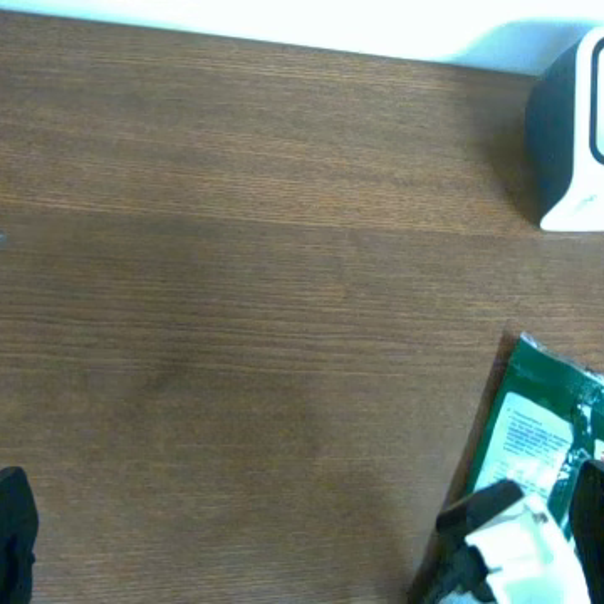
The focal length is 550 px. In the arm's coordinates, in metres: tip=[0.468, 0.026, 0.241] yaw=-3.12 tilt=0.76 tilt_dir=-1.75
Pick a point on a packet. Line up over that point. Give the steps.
Packet: pixel (567, 418)
Where the gripper would land: (229, 472)
Offset right in the picture ~ 0.236 m
Offset up in the picture ~ 0.038 m
Picture right, in the arm's axes = (cos(yaw), sin(yaw)) = (cos(-3.12), sin(-3.12)) = (-1.000, -0.022)
Picture up, in the arm's axes = (-sin(yaw), cos(yaw)) = (0.022, -1.000)
Move = offset right * picture right + offset up * picture up = 0.236 * (-1.000, -0.022) + 0.038 * (0.022, -1.000) = (-0.235, -0.043) m
Target = tip + move = (0.468, 0.026) + (-0.235, -0.043) = (0.233, -0.017) m
Length of the move = sqrt((-0.235)**2 + (-0.043)**2) = 0.239 m
Lined up before the move (within 0.02 m)? 0.239 >= 0.02, so no
